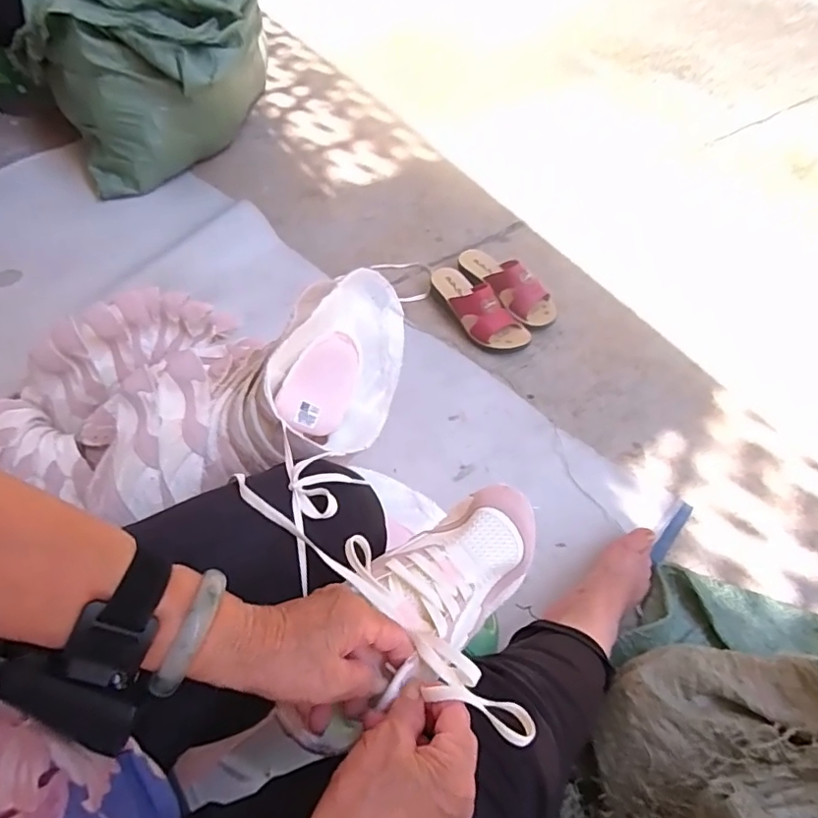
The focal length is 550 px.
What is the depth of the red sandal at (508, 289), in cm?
103.4
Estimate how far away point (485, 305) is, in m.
0.954
